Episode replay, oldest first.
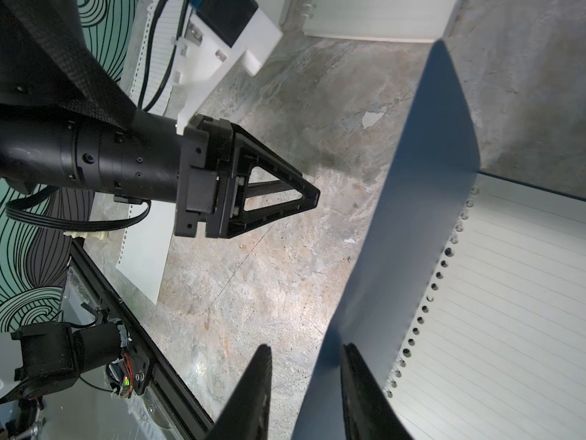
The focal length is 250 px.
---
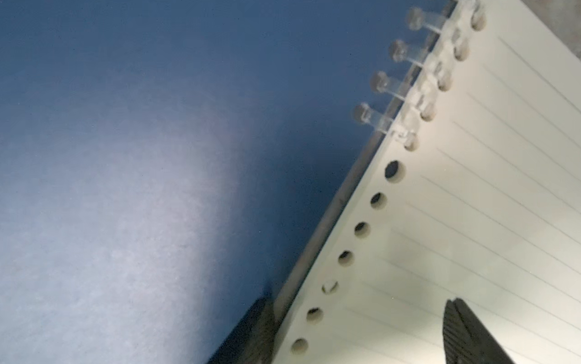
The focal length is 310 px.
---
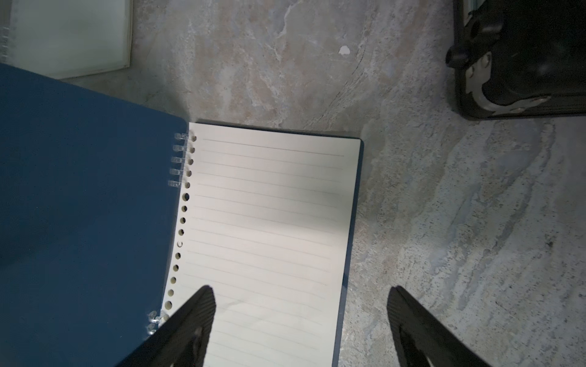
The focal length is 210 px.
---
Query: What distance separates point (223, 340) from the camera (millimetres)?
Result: 175
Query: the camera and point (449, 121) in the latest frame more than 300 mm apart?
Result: No.
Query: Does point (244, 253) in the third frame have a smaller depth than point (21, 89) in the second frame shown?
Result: No.
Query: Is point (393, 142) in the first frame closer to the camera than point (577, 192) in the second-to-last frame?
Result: No.
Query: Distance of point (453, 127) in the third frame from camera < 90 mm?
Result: No.
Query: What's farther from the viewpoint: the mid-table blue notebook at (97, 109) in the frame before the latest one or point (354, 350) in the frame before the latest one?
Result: point (354, 350) in the frame before the latest one
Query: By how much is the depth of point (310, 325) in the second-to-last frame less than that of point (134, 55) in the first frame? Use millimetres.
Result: 400
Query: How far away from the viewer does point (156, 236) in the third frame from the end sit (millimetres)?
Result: 421
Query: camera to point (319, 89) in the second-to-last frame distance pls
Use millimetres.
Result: 89
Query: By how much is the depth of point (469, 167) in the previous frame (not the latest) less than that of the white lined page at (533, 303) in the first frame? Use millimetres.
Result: 75
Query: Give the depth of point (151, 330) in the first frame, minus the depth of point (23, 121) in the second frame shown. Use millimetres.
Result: 329
